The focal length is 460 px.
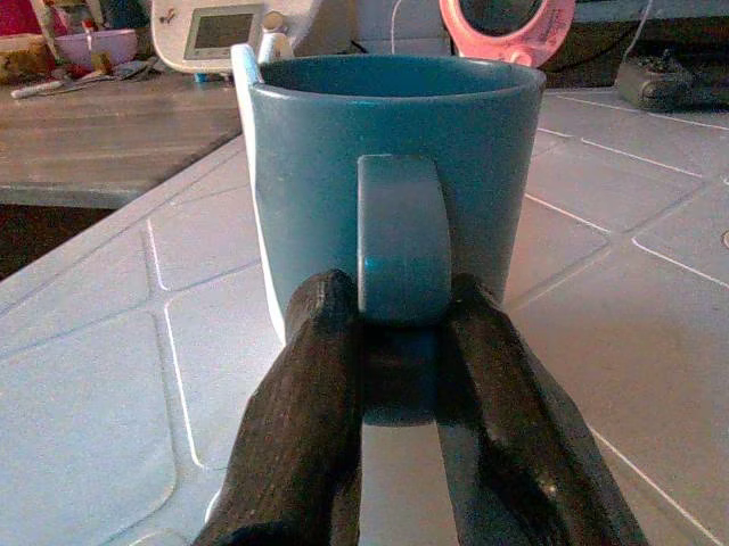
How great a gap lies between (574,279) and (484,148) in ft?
0.44

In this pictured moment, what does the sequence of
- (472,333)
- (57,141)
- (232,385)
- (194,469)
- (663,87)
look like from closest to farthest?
1. (472,333)
2. (194,469)
3. (232,385)
4. (663,87)
5. (57,141)

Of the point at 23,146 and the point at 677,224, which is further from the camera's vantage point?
the point at 23,146

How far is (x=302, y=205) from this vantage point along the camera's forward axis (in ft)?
0.33

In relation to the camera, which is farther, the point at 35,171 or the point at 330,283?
the point at 35,171

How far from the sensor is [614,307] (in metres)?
0.19

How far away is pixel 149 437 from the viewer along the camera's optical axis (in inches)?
6.06

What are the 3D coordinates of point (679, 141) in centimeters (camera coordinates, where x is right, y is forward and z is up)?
(23.4, 34.2, 9.4)

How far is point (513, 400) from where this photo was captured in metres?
0.06

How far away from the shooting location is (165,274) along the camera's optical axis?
24.6cm

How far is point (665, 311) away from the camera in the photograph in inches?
7.35

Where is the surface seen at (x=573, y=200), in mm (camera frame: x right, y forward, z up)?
(125, 275, 40)

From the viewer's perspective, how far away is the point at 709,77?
39.3cm

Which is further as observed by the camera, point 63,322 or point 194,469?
point 63,322

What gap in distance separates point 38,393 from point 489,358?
0.19m

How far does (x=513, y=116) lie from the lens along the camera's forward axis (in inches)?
4.03

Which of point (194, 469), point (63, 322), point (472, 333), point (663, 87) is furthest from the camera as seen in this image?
point (663, 87)

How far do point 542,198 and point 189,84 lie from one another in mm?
571

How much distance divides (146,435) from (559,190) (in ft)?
0.85

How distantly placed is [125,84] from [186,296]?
644mm

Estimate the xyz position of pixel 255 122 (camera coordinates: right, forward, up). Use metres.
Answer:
(-0.025, 0.107, 0.034)

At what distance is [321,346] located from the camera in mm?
69

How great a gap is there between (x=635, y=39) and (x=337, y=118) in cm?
54.0
